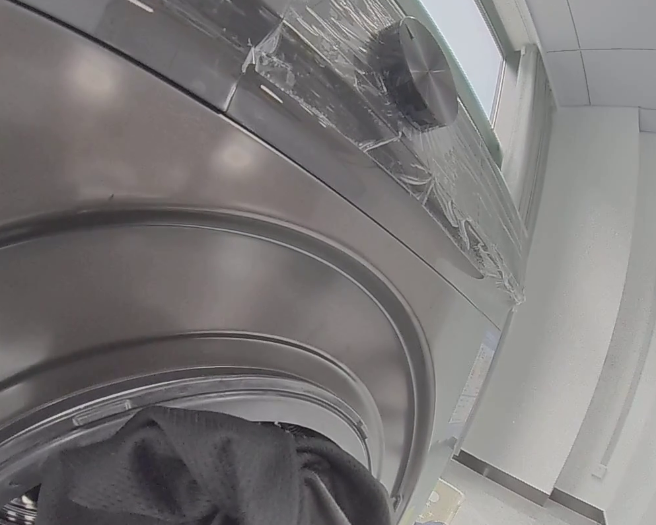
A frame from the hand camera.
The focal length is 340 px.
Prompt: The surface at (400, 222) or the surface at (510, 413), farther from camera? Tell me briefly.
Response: The surface at (510, 413).

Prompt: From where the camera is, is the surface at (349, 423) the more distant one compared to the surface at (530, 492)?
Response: no

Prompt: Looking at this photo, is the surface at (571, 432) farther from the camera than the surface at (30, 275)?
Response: yes

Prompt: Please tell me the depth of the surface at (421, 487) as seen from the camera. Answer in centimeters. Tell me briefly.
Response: 30.6 cm.

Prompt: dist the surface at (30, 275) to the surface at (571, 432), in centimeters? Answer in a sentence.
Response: It comes to 247.9 cm.

